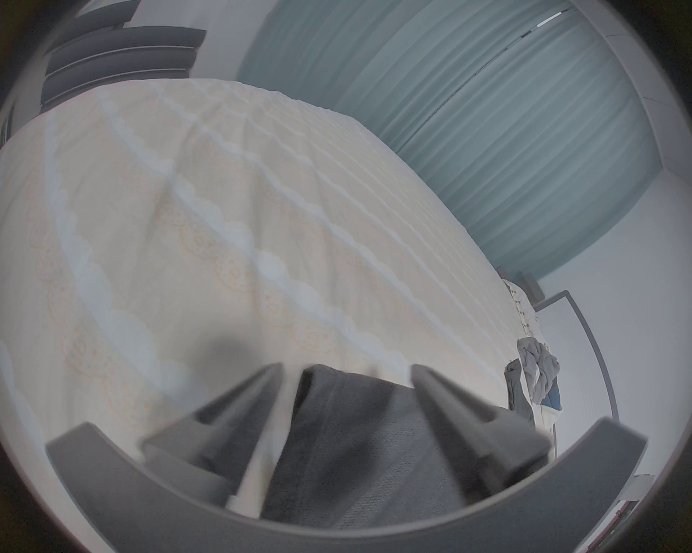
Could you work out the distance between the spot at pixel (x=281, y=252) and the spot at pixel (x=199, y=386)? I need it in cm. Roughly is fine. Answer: 9 cm.
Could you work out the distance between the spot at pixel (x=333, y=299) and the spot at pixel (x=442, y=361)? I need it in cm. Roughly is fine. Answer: 13 cm.
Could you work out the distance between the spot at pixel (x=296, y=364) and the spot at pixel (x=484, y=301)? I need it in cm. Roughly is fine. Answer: 48 cm.
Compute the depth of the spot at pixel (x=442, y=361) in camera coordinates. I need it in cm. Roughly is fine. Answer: 16 cm.
